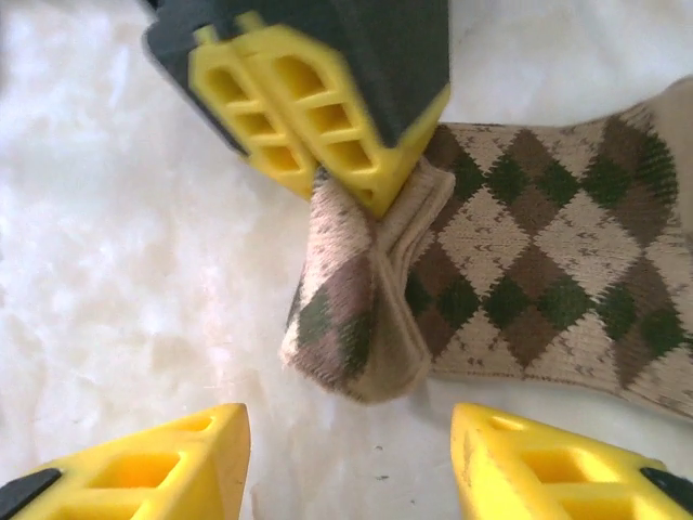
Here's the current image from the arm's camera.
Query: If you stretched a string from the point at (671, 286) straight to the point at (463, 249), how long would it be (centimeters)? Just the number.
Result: 5.7
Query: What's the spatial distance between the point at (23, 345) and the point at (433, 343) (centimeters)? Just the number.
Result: 13.7
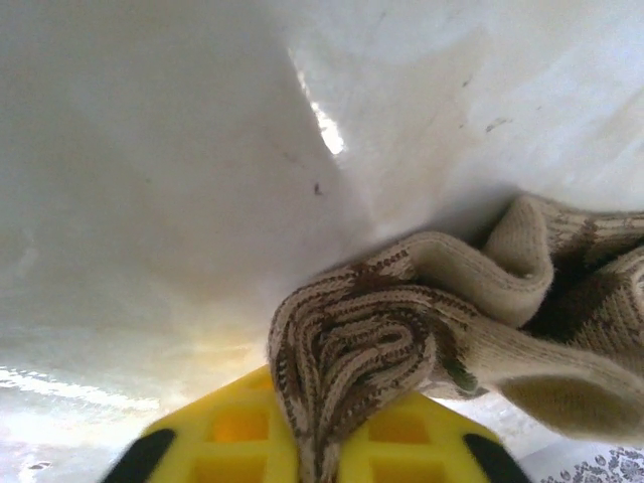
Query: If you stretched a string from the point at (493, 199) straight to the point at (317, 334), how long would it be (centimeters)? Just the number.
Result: 4.5
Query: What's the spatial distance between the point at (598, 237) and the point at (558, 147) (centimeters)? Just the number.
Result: 3.5
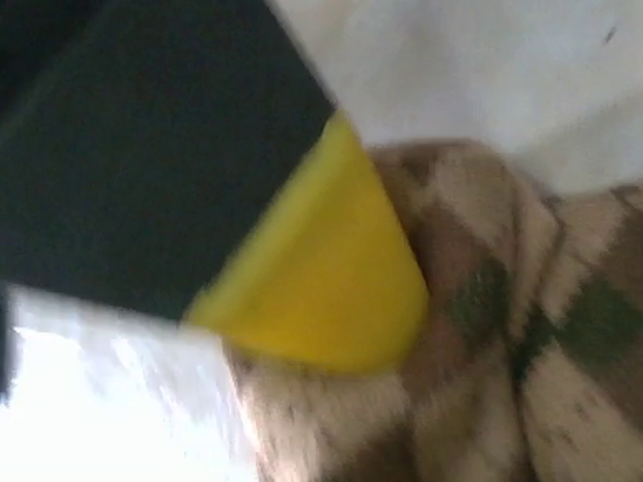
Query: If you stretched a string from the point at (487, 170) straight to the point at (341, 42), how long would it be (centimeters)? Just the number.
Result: 9.2
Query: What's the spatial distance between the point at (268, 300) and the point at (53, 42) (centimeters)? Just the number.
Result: 4.1
